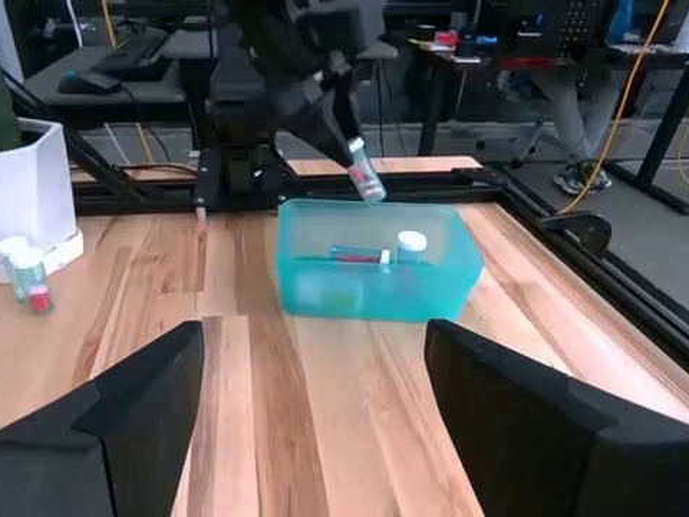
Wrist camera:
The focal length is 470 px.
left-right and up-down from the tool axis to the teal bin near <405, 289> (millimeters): right 103, down 114
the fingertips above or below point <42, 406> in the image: above
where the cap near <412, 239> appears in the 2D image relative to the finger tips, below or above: above
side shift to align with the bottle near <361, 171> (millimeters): right 66
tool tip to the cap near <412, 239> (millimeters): 350
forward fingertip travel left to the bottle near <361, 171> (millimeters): 328
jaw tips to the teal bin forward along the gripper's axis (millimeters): 279
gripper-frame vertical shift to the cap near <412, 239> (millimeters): down 81
